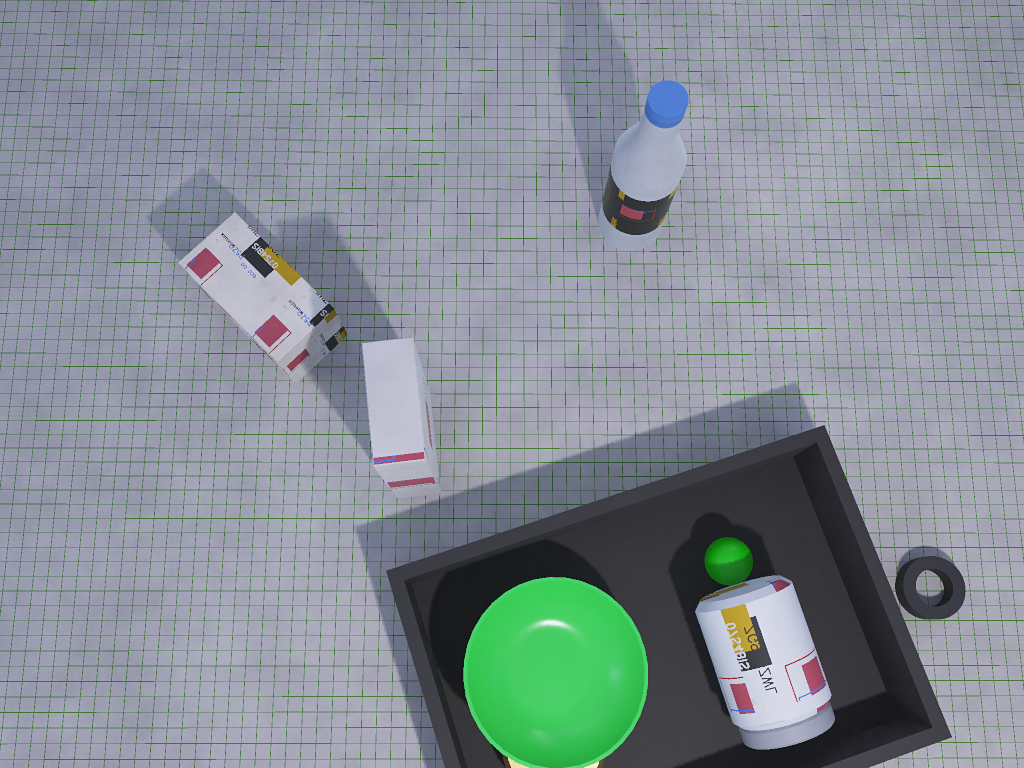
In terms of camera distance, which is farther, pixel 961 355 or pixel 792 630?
pixel 961 355

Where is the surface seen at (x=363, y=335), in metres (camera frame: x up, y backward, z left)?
(0.045, -0.947, 0.137)

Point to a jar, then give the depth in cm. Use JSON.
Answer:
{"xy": [766, 662], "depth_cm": 78.0}

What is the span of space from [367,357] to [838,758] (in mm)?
479

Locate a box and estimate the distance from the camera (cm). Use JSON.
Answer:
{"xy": [265, 297], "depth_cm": 87.0}

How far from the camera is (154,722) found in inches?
34.10

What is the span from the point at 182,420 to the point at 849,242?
64.0cm

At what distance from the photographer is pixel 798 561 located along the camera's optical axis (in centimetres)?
90.0

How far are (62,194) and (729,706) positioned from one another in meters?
0.757

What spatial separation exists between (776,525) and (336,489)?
39.0 cm

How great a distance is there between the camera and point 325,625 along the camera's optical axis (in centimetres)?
88.6

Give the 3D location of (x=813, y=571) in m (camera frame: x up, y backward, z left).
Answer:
(-0.164, -0.898, -0.263)

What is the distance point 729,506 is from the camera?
91.0 cm

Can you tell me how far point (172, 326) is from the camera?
3.107ft

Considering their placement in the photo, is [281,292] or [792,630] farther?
[281,292]

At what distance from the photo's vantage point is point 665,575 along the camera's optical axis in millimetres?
896

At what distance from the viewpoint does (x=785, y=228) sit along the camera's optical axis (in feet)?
3.200

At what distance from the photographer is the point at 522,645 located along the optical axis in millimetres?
838

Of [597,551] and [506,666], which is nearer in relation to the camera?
[506,666]
